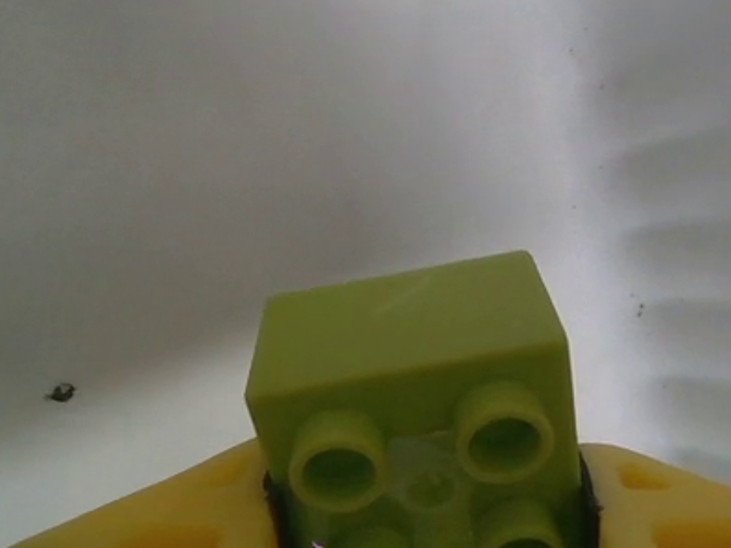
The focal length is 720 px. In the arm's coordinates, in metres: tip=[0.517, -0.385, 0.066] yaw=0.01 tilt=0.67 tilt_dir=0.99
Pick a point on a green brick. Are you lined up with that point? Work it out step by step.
Green brick: at (408, 395)
Going straight down, the gripper lands at: (439, 480)
Gap right in the image: about -0.011 m
Gap up in the image: about 0.014 m
Image right, in the arm's axes = (cos(yaw), sin(yaw)) = (cos(0.01), sin(0.01)) = (1.000, 0.010)
Image up, in the arm's axes = (-sin(yaw), cos(yaw)) = (-0.010, 1.000)
Move = gap right * image right + gap up * image up = -0.011 * (1.000, 0.010) + 0.014 * (-0.010, 1.000) = (-0.011, 0.014) m
Target = tip + move = (0.517, -0.385) + (-0.011, 0.014) = (0.506, -0.371) m
Distance to move = sqrt((-0.011)^2 + 0.014^2) = 0.018 m
Lined up (within 0.02 m)? 0.018 < 0.02, so yes
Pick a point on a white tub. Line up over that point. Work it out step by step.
White tub: at (191, 45)
Going straight down, the gripper lands at: (439, 480)
Gap right in the image: about -0.029 m
Gap up in the image: about 0.064 m
Image right, in the arm's axes = (cos(yaw), sin(yaw)) = (cos(0.01), sin(0.01)) = (1.000, 0.010)
Image up, in the arm's axes = (-sin(yaw), cos(yaw)) = (-0.010, 1.000)
Move = gap right * image right + gap up * image up = -0.029 * (1.000, 0.010) + 0.064 * (-0.010, 1.000) = (-0.030, 0.064) m
Target = tip + move = (0.517, -0.385) + (-0.030, 0.064) = (0.487, -0.321) m
Distance to move = sqrt((-0.030)^2 + 0.064^2) = 0.071 m
Lined up before the move (within 0.02 m)? 0.071 >= 0.02, so no
